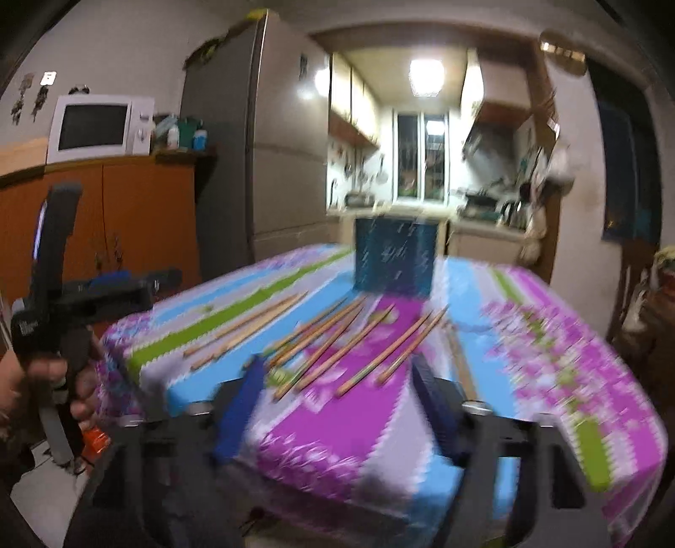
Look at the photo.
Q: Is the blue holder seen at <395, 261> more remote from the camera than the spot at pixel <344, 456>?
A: Yep
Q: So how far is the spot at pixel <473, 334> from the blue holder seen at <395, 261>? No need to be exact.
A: My estimate is 18 cm.
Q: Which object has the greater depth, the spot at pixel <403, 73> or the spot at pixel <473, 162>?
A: The spot at pixel <473, 162>.
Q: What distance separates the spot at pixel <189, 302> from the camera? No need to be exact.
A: 42 cm or so.
